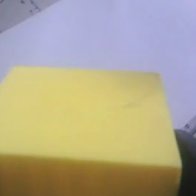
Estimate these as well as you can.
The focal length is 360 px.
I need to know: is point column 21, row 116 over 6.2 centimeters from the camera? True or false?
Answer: True
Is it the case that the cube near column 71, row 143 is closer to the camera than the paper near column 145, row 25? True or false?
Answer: True
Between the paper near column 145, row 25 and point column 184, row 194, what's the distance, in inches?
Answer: Roughly 6.3 inches.
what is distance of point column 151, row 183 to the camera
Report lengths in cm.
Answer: 9.9 centimeters from the camera.
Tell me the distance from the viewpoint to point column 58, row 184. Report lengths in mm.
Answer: Approximately 99 millimeters.
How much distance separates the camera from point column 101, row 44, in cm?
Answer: About 23.9 centimeters.
